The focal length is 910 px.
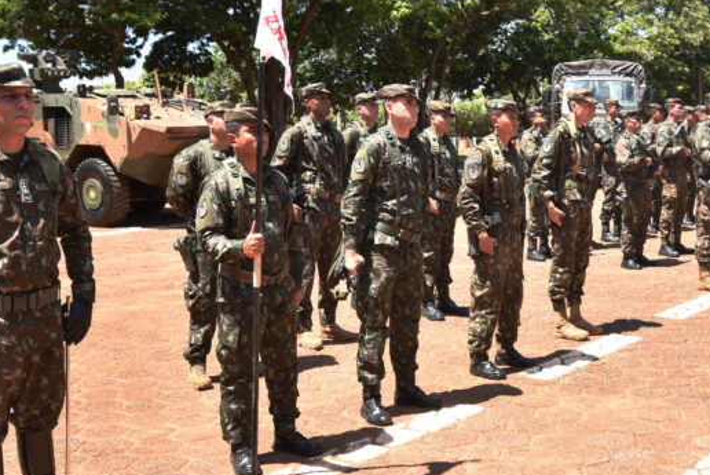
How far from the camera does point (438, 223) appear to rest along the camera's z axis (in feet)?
24.7

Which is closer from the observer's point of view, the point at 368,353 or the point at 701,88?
the point at 368,353

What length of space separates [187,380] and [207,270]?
88 centimetres

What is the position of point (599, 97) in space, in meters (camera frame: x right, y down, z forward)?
(5.86, -3.38, 21.27)

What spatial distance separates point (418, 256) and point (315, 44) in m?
23.6

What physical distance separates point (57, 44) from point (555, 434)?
22.3 metres

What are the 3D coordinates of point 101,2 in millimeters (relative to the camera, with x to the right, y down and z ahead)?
(-5830, -5463, 21712)

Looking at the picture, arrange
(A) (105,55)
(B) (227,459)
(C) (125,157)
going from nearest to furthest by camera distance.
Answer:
(B) (227,459) → (C) (125,157) → (A) (105,55)

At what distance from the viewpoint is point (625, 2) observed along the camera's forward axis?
41637 mm

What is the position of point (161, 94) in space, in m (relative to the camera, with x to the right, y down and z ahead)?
(-3.37, -2.53, 16.42)

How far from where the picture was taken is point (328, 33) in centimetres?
2650

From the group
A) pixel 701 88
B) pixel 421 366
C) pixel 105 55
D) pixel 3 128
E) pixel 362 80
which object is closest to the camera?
pixel 3 128

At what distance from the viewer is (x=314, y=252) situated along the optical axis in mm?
7307

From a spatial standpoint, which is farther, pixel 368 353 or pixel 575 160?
pixel 575 160

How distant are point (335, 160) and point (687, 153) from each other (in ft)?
19.6

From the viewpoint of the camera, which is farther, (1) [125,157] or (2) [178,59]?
(2) [178,59]

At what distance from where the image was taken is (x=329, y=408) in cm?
586

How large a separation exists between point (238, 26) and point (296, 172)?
58.5 feet

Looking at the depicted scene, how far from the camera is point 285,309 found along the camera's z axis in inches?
190

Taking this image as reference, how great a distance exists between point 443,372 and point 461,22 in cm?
2817

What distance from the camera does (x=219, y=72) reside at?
58681 mm

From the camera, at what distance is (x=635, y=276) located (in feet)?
34.1

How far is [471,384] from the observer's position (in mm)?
6247
